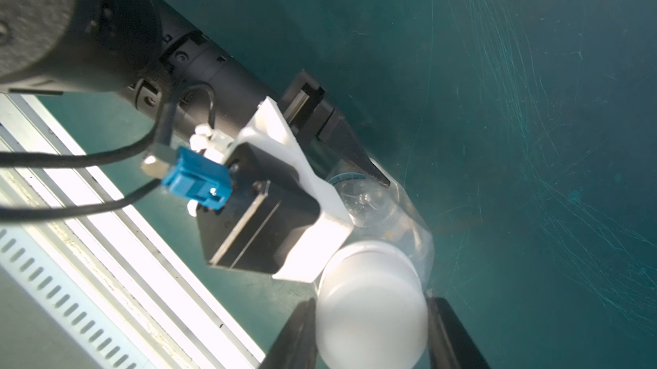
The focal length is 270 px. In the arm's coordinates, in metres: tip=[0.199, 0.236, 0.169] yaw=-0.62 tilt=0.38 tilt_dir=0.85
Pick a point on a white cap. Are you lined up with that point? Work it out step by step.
White cap: at (370, 325)
Where the gripper would land: (363, 318)
Error right in the picture ≈ 0.002 m
Error up in the picture ≈ 0.004 m
Picture right, in the arm's axes = (cos(yaw), sin(yaw)) = (cos(-0.62), sin(-0.62)) = (0.814, -0.581)
Picture up, in the arm's axes = (-sin(yaw), cos(yaw)) = (0.581, 0.814)
Move = error right * picture right + error up * picture up = 0.002 * (0.814, -0.581) + 0.004 * (0.581, 0.814) = (0.004, 0.002) m
Target = tip + move = (0.199, 0.236) + (0.004, 0.002) = (0.203, 0.238) m
Distance to move = sqrt(0.004^2 + 0.002^2) = 0.004 m
Lined up (within 0.02 m)? 0.004 < 0.02, so yes
